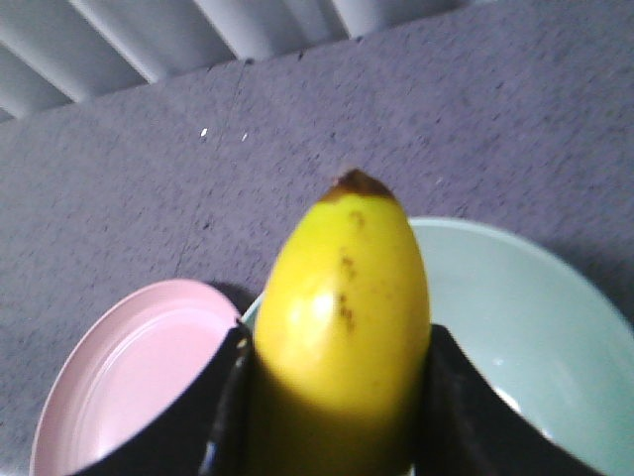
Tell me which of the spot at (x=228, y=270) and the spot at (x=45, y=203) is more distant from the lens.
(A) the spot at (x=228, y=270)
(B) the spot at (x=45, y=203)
B
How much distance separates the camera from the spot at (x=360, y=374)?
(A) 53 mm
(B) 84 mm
B
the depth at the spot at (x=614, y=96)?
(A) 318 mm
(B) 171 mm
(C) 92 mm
A
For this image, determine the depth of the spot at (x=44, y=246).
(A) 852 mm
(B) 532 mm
B
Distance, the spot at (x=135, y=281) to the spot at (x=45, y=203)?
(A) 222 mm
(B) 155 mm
A
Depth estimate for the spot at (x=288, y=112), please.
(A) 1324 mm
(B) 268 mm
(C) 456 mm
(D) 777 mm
C
